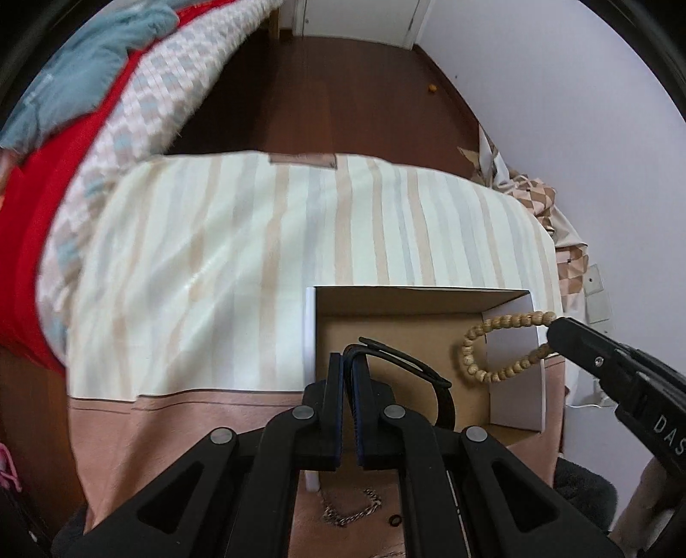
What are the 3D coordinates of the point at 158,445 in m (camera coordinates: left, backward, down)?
(0.153, -0.147, 0.127)

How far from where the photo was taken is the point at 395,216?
0.256 metres

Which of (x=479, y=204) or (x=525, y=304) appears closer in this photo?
(x=525, y=304)

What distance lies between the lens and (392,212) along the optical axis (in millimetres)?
257

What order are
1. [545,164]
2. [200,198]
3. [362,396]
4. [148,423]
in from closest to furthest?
[362,396]
[148,423]
[200,198]
[545,164]

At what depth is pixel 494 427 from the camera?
0.190 metres

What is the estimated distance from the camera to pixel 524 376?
0.560ft

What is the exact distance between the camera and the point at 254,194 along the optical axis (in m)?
0.232

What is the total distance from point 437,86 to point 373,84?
48.5 cm

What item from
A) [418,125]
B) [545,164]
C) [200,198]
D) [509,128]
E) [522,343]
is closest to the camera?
[522,343]

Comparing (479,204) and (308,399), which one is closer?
(308,399)

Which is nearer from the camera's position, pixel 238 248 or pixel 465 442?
pixel 465 442

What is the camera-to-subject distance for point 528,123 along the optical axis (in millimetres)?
692

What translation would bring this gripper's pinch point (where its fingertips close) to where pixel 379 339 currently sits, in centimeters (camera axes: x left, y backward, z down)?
(-2.9, -8.5, 0.6)

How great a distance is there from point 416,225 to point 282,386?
199mm

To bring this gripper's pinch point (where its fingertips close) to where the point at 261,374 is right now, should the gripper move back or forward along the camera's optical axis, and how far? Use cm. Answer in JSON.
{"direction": "forward", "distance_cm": 6.1}

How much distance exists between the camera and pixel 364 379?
98 millimetres

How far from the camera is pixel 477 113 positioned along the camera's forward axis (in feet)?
3.242

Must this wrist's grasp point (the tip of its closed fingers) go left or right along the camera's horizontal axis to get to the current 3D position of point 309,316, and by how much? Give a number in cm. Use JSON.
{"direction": "left", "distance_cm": 2.0}

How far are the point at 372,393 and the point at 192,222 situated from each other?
0.224m

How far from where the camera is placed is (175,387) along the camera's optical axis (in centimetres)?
16.0

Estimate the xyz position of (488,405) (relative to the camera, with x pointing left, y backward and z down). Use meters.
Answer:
(-0.140, -0.211, 0.111)

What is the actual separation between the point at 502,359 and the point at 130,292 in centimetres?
34.7

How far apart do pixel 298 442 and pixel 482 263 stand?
0.865 ft

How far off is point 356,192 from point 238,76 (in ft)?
4.507

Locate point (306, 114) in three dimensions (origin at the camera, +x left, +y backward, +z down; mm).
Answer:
(159, -907, -733)

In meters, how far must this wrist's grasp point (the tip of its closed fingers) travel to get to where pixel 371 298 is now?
0.065
